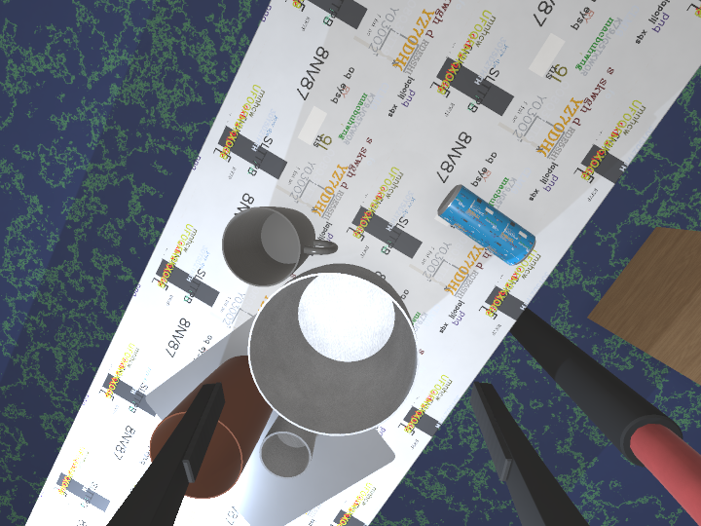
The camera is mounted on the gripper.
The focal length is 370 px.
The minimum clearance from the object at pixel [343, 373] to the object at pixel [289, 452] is 8.2 cm.
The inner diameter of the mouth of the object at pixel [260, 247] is 9.6 cm.
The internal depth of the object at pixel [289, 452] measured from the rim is 6.6 cm.
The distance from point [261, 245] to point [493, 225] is 34.4 cm.
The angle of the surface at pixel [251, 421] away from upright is 0 degrees.
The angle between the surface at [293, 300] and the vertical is 16 degrees.
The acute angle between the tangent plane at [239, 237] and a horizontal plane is 88 degrees.
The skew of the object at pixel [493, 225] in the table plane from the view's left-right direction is 34 degrees.
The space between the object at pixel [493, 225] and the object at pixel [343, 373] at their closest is 12.0 cm.
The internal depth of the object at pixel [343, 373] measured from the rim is 15.8 cm.
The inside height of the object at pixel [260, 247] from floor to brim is 12.7 cm.
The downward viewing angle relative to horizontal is 79 degrees.
